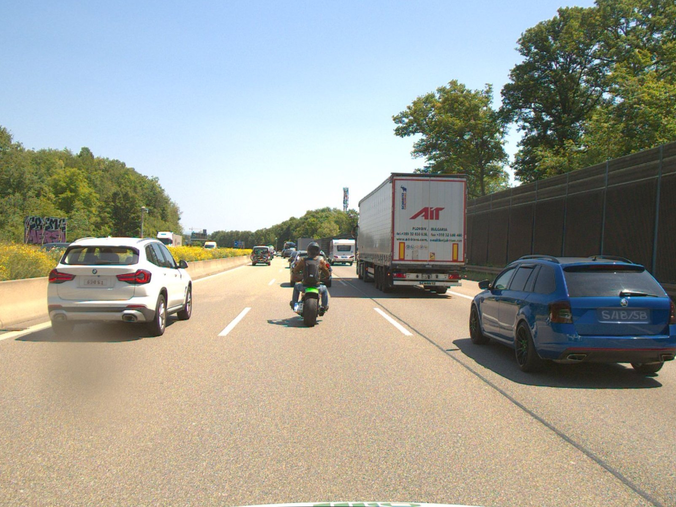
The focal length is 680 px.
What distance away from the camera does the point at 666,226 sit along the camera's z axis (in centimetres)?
2243

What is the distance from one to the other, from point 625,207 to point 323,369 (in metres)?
19.9

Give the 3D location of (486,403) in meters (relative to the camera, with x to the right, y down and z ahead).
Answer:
(1.51, 1.45, 6.98)

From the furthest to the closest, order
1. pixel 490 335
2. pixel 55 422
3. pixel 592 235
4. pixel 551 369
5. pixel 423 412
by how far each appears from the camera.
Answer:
1. pixel 592 235
2. pixel 490 335
3. pixel 551 369
4. pixel 423 412
5. pixel 55 422

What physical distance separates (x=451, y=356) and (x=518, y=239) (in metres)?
28.6

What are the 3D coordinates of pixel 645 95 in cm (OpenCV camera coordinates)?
(2144, -1048, 4773)

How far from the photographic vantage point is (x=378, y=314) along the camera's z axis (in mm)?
16557

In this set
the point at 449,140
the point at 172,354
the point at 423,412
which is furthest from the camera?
the point at 449,140

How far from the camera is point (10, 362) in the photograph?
9.09m

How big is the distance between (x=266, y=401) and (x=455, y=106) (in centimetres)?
7463

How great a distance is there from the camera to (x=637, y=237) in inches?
959

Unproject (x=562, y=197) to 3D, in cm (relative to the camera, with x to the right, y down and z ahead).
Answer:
(1030, -242, 3133)

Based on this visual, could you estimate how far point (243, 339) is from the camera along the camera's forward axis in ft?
38.4

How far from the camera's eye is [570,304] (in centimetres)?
785

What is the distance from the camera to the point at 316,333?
41.6ft

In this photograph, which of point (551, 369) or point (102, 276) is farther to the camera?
point (102, 276)

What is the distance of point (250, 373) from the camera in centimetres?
859

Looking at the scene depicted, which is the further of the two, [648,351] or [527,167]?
[527,167]

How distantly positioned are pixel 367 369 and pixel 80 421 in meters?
3.90

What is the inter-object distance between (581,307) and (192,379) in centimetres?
459

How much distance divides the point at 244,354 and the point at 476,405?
4.29 metres

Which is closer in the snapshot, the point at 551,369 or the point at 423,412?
the point at 423,412

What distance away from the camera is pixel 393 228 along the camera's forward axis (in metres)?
22.5
